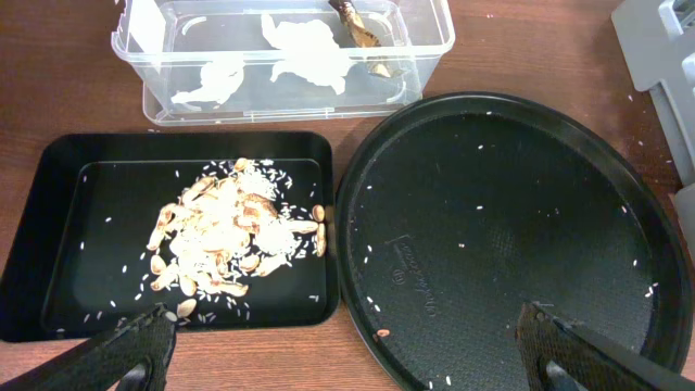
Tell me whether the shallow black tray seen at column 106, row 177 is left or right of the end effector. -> Left.
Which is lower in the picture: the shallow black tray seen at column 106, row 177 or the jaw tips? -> The jaw tips.
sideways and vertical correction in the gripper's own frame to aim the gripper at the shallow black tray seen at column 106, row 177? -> 24.7 centimeters to the left; 6.8 centimeters down.
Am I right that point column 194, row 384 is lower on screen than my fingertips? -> Yes.
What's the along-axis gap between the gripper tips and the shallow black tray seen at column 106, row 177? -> 25.9 centimeters.
